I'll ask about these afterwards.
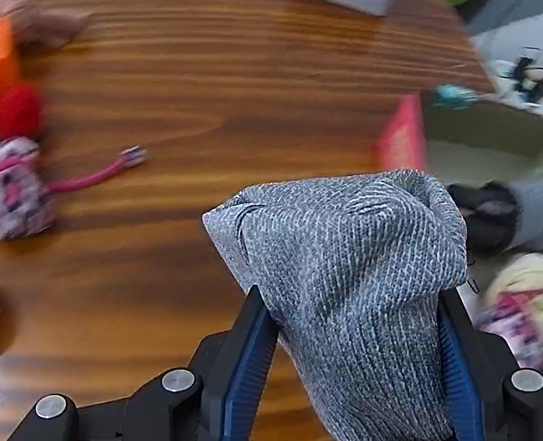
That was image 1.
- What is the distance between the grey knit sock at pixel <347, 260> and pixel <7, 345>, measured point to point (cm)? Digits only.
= 22.5
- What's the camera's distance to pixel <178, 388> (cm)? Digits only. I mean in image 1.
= 8.0
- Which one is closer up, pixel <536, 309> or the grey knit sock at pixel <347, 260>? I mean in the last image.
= grey knit sock at pixel <347, 260>
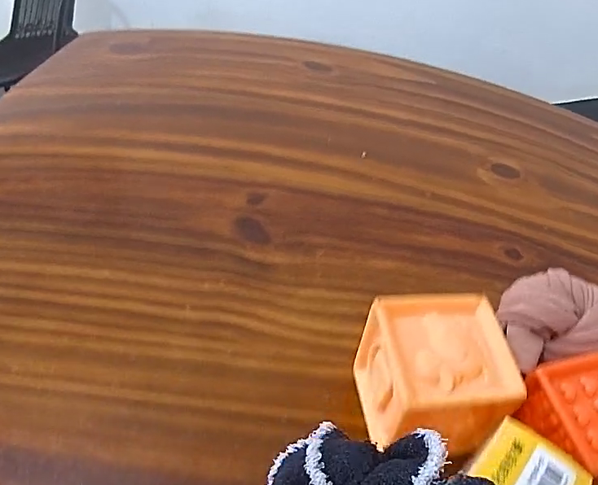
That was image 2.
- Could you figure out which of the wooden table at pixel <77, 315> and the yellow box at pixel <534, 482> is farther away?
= wooden table
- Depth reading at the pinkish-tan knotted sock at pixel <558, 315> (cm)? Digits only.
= 22.1
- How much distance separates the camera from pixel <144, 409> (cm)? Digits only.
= 21.4
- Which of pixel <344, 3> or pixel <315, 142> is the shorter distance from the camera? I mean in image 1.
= pixel <315, 142>
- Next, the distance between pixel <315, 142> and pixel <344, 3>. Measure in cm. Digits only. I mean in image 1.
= 19.7
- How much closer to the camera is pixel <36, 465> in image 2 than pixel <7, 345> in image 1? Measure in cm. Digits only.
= 3.4
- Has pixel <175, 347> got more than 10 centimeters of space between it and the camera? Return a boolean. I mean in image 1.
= True
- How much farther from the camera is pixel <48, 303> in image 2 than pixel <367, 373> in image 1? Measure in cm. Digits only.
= 15.6
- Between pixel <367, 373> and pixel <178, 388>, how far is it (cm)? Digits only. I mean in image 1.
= 4.6
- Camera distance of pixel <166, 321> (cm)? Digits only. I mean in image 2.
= 25.2
